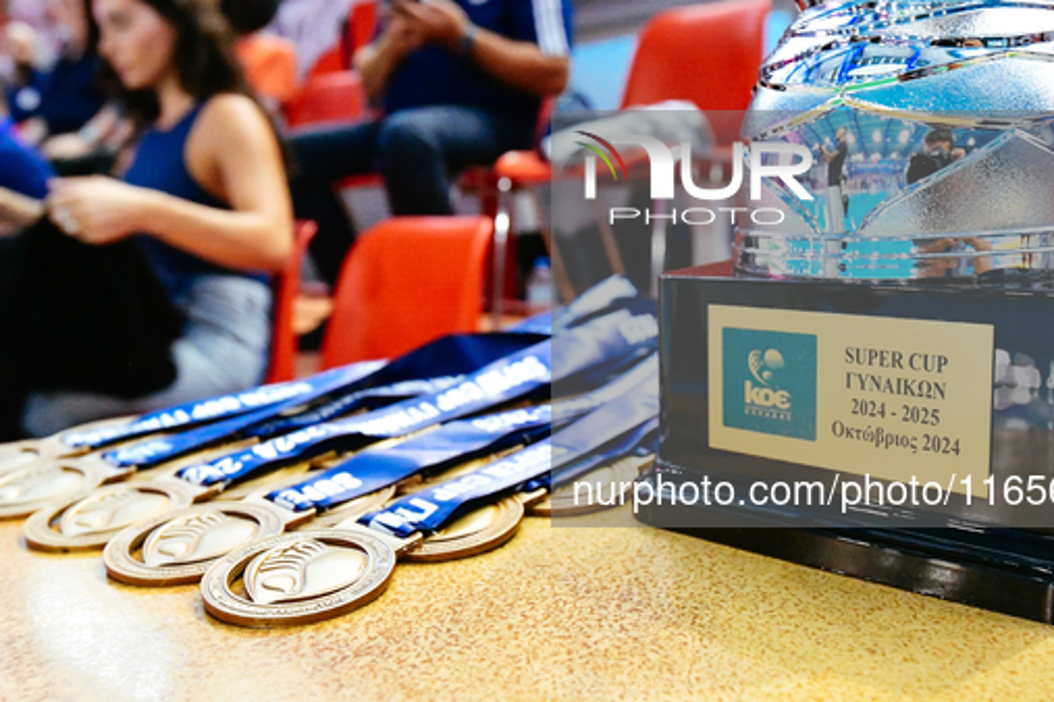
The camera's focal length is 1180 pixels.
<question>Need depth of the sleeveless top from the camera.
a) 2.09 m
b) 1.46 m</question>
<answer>a)</answer>
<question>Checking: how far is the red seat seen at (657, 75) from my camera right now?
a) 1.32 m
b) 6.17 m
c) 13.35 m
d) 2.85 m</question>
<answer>d)</answer>
